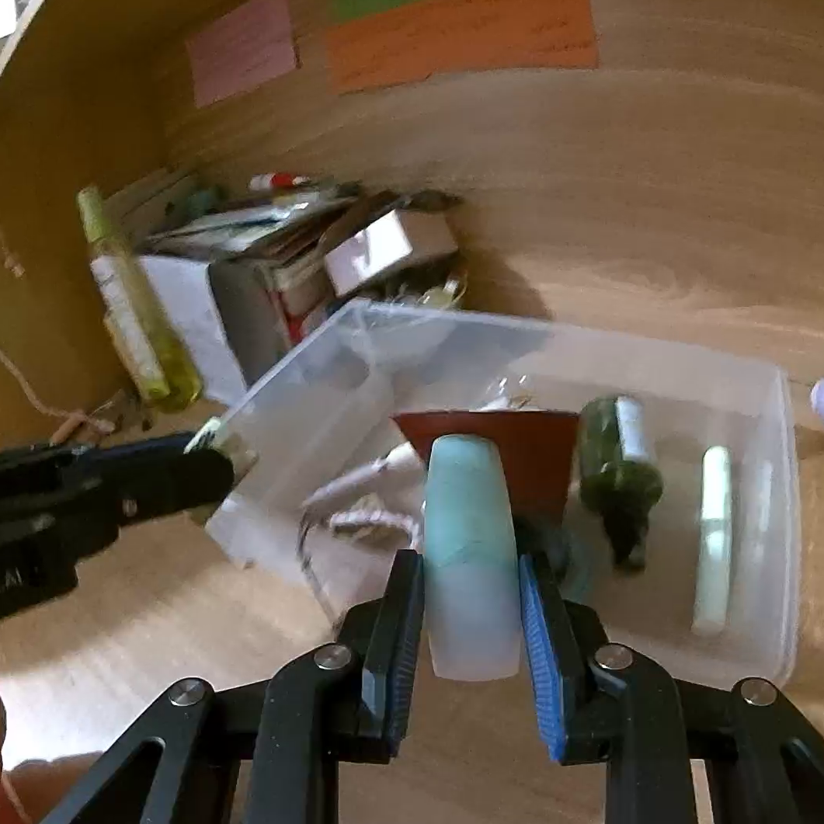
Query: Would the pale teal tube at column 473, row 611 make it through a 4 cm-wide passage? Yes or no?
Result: Yes.
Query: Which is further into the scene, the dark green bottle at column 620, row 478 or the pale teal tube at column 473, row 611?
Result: The dark green bottle.
